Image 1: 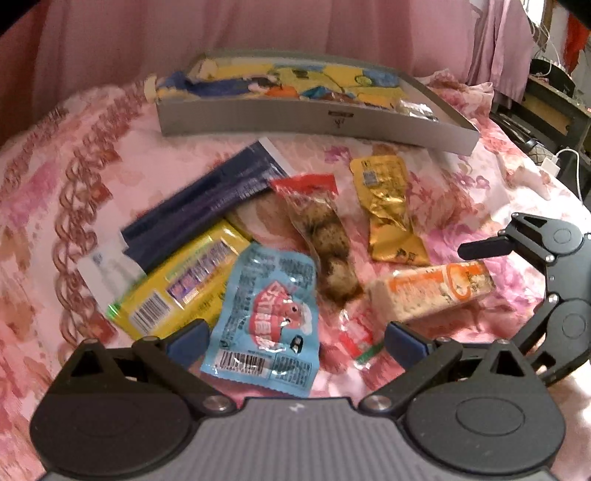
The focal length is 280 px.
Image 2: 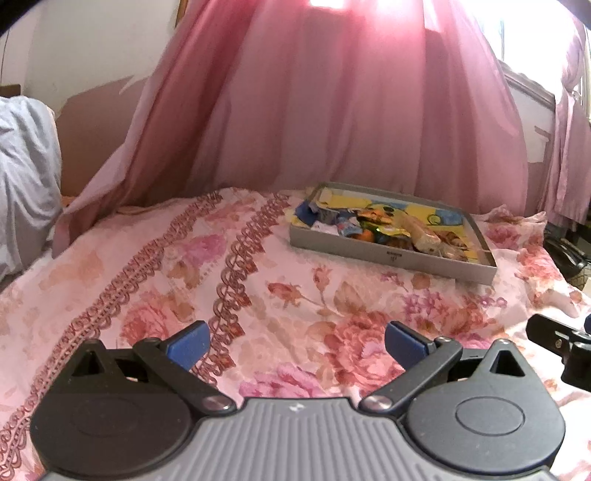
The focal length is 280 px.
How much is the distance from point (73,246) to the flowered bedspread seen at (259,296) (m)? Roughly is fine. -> about 0.35 m
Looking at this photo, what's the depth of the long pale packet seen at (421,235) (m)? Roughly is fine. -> about 0.39 m
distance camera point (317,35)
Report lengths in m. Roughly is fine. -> about 0.54 m
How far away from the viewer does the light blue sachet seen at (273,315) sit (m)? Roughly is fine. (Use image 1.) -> about 0.16 m
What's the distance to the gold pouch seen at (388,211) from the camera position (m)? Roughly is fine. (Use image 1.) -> about 0.23 m
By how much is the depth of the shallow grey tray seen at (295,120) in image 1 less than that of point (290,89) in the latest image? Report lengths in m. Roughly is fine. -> 0.38 m
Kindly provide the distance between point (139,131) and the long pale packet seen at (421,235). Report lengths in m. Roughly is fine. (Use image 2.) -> about 0.53 m
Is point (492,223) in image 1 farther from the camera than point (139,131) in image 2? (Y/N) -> N
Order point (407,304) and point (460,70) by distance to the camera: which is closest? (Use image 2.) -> point (407,304)
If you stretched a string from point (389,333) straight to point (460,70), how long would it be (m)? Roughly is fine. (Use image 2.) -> about 0.68 m
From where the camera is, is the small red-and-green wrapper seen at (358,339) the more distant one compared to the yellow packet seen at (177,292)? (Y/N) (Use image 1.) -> Y
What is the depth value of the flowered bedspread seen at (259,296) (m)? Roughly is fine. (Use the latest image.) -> about 0.36 m
